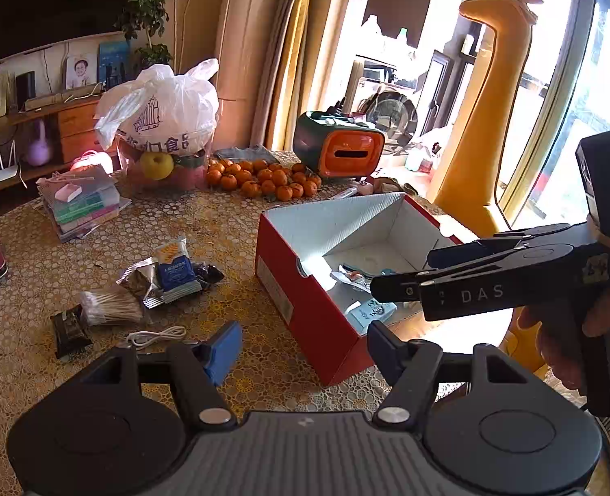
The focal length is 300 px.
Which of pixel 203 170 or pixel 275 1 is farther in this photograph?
pixel 275 1

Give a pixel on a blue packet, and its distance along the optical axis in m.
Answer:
(176, 273), 0.353 m

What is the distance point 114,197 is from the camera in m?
0.45

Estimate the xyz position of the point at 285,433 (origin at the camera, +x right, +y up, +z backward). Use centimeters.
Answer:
(-0.4, -3.8, -5.4)

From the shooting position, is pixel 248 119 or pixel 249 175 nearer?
pixel 249 175

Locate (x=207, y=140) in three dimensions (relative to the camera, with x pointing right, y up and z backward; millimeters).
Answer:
(-190, 211, -546)

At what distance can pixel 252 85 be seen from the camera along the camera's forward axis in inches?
59.19

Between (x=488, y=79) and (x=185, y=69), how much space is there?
156.0cm

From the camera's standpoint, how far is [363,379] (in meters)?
0.34

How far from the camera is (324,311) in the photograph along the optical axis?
29.7cm

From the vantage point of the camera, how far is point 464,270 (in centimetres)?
14.1

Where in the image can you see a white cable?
(157, 335)

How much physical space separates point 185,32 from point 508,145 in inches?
64.98

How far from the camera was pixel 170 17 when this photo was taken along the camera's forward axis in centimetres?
117.6

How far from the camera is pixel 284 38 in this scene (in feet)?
4.17

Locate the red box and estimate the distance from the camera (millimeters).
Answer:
(308, 308), 325 millimeters

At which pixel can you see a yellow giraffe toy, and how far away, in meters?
[487, 105], 0.689 meters

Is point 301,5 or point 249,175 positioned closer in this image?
point 249,175

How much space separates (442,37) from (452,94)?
667 mm

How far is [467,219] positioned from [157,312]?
2.781ft

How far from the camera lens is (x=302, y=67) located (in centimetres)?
145.6
